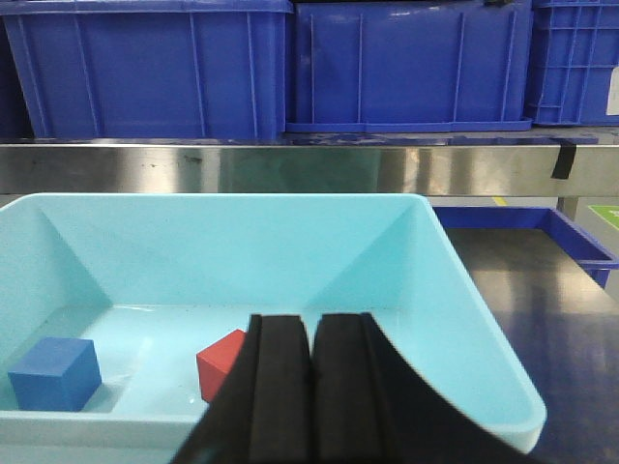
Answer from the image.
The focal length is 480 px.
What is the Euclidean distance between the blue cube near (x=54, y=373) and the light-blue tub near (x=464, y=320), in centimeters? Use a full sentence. The actual distance between the blue cube near (x=54, y=373) and the light-blue tub near (x=464, y=320) is close to 23.0 centimeters.
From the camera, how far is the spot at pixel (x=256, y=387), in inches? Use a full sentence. The spot at pixel (x=256, y=387) has a depth from the camera of 3.3 inches.
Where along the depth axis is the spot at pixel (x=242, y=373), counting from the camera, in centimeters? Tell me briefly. The spot at pixel (x=242, y=373) sits 9.0 centimeters from the camera.
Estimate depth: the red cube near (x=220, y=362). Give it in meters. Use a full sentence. Along the camera's viewing axis, the red cube near (x=220, y=362) is 0.286 meters out.
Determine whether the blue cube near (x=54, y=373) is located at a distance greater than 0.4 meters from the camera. No.
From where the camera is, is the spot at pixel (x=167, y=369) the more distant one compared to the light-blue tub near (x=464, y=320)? Yes.
